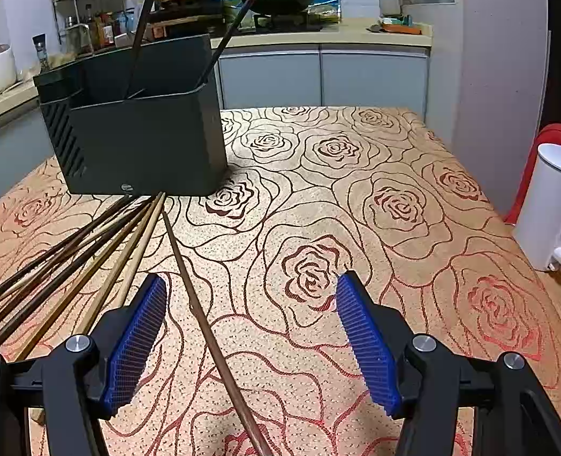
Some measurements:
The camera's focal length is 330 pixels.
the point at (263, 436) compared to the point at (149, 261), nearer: the point at (263, 436)
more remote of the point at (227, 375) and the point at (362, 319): the point at (227, 375)
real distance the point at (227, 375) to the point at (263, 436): 0.045m
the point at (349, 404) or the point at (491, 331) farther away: the point at (491, 331)
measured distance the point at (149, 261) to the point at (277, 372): 0.149m
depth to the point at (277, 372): 0.184m
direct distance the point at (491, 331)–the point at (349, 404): 0.113m
